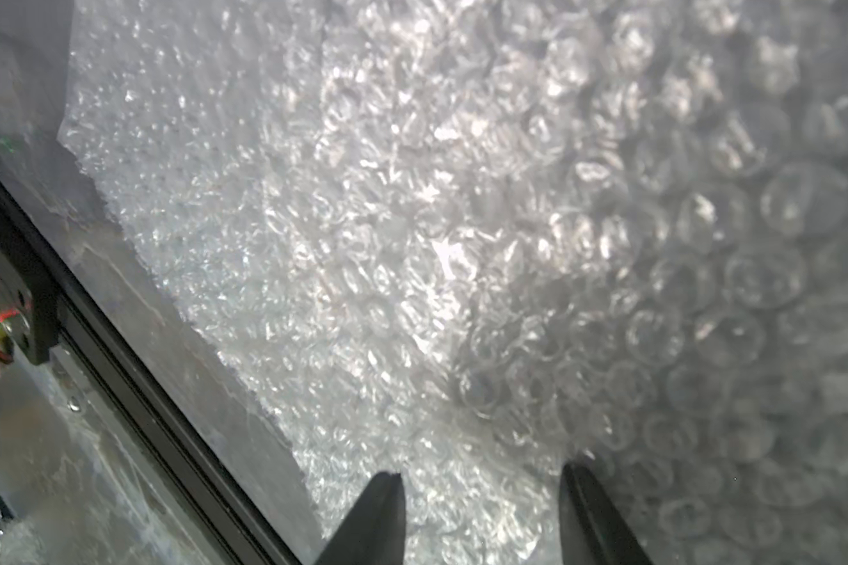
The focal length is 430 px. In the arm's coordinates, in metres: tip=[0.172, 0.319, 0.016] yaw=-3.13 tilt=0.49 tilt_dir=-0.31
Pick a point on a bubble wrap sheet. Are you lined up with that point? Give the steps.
Bubble wrap sheet: pixel (615, 166)
Going straight down, the gripper lands at: (504, 456)
Error right in the image ~ 0.020 m
Error up in the image ~ 0.068 m
Image right, in the arm's axes = (cos(yaw), sin(yaw)) = (cos(-3.13), sin(-3.13)) = (-1.000, -0.012)
Image up, in the arm's axes = (-sin(yaw), cos(yaw)) = (0.012, -1.000)
Move = error right * image right + error up * image up = 0.020 * (-1.000, -0.012) + 0.068 * (0.012, -1.000) = (-0.019, -0.068) m
Goal = tip + move = (0.172, 0.319) + (-0.019, -0.068) = (0.153, 0.251) m
Length of the move = sqrt((-0.019)**2 + (-0.068)**2) = 0.071 m
Lined up (within 0.02 m)? 0.071 >= 0.02, so no
